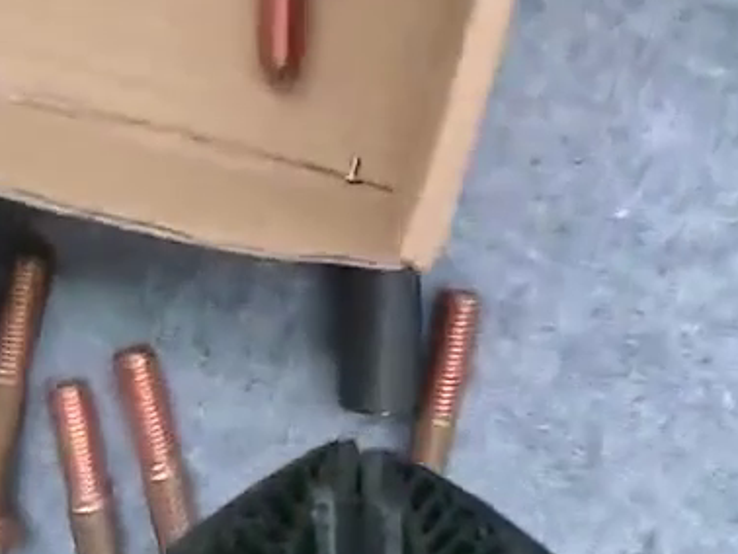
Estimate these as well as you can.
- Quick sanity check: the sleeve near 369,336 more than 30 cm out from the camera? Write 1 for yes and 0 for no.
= 0
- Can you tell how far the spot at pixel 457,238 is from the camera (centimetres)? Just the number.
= 20.2
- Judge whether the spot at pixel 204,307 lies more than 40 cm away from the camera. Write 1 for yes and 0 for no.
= 0
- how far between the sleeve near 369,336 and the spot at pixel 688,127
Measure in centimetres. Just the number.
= 8.3
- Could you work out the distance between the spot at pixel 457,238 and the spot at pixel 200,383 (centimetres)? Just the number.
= 7.1
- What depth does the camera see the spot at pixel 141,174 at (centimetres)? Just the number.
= 17.7
